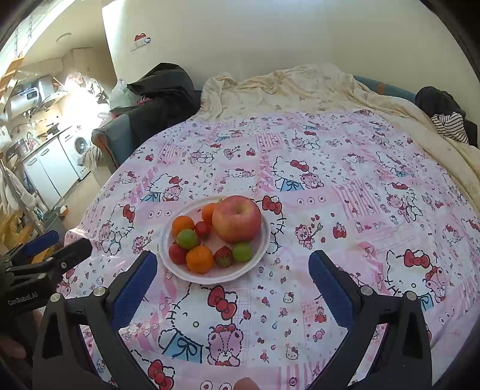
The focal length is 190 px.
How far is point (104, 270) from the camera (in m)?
0.274
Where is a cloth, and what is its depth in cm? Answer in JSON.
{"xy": [330, 210], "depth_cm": 30.9}
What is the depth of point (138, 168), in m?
0.520
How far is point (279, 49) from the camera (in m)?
1.152
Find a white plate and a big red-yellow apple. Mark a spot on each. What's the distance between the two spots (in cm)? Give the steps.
White plate: at (265, 240), depth ~ 29.5 cm
Big red-yellow apple: at (236, 218), depth ~ 28.2 cm
Difference in the image plane ~ 6.2 cm
Depth difference = 29.5 - 28.2 = 1.3 cm
Distance = sqrt(difference in the image plane**2 + depth difference**2) = sqrt(6.2**2 + 1.3**2) = 6.3 cm
